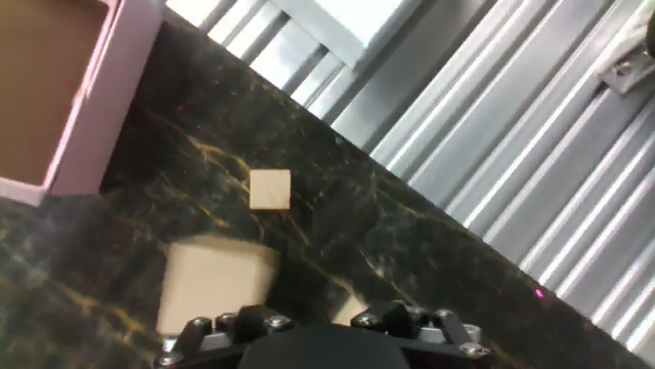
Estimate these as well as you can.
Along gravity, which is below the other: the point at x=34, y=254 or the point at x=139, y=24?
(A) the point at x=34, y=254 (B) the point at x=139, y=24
A
